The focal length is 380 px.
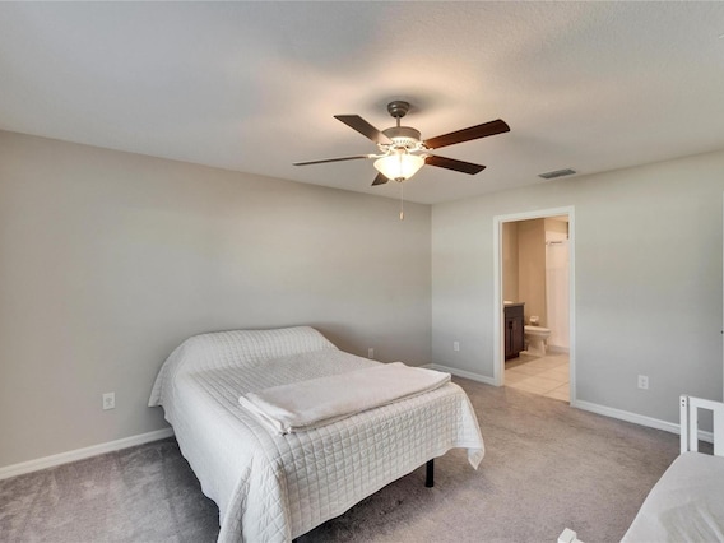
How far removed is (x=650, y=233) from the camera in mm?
3293

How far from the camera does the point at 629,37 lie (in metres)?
1.54

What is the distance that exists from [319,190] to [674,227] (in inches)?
131

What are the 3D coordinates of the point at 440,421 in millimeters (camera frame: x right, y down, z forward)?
(487, 925, 2317)

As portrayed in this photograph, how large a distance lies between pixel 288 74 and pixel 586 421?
371 cm

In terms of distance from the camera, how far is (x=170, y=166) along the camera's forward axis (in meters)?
3.23

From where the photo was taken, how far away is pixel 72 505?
2254 millimetres

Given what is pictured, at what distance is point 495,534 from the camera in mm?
1947

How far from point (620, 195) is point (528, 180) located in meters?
0.84

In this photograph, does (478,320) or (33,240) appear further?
(478,320)

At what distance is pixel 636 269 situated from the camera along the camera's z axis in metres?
3.39

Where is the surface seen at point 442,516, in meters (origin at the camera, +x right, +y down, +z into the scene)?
(0.46, 1.37, 2.10)

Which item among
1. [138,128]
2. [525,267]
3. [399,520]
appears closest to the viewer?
[399,520]

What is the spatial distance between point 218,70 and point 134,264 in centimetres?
189

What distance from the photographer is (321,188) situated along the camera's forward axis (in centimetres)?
414

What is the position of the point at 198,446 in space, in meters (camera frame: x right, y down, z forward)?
(-0.90, 0.96, 2.10)

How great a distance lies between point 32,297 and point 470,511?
3.20 meters

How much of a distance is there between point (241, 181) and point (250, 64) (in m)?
1.93

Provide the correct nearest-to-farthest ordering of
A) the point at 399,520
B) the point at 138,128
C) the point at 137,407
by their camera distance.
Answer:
the point at 399,520, the point at 138,128, the point at 137,407

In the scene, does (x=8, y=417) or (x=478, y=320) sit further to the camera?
(x=478, y=320)

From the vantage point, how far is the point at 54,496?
235cm

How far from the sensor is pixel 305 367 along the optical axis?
2914mm

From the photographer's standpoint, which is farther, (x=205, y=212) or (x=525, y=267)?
(x=525, y=267)
